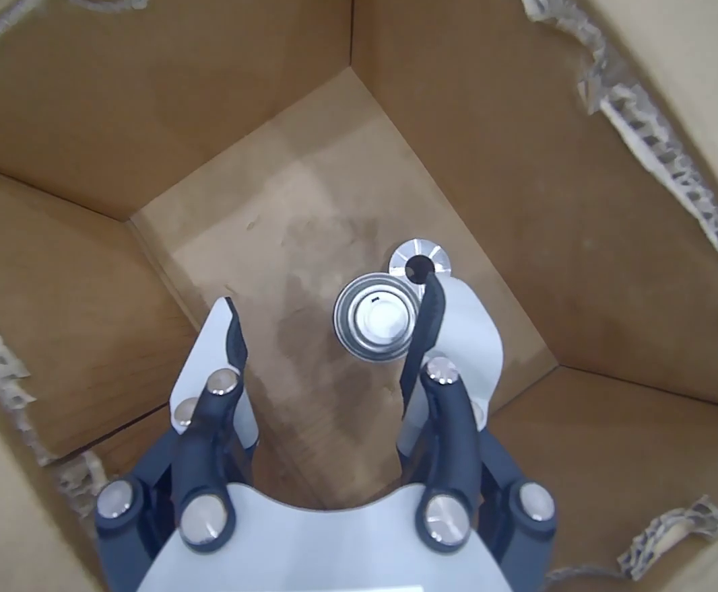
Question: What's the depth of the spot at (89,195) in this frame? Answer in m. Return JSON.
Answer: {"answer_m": 0.195}

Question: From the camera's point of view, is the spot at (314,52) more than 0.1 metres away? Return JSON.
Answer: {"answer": true}

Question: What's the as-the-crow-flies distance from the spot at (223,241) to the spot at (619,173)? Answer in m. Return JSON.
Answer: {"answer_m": 0.237}

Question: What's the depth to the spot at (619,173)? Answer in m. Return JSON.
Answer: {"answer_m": 0.120}

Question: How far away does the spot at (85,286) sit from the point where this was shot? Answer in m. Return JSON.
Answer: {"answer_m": 0.158}

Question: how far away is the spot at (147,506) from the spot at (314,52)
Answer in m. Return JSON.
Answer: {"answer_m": 0.255}

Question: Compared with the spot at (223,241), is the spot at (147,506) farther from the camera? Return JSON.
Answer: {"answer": false}

